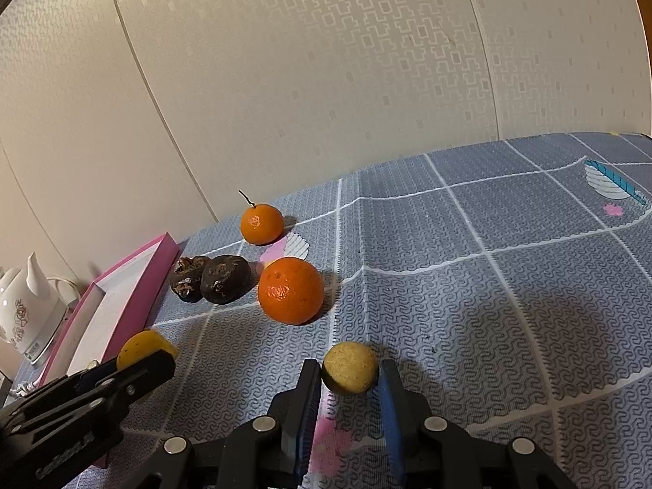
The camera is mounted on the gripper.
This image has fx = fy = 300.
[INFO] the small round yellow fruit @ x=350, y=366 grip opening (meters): 0.022
